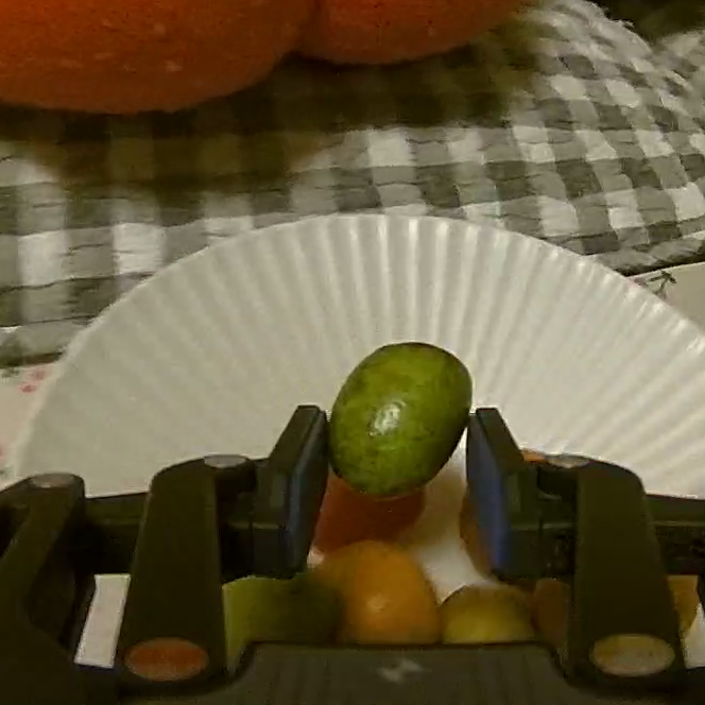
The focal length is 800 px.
the orange fruit @ 388,602 depth: 17 centimeters
true distance the orange fruit @ 388,602 to the small green oval fruit @ 399,415: 5 centimeters
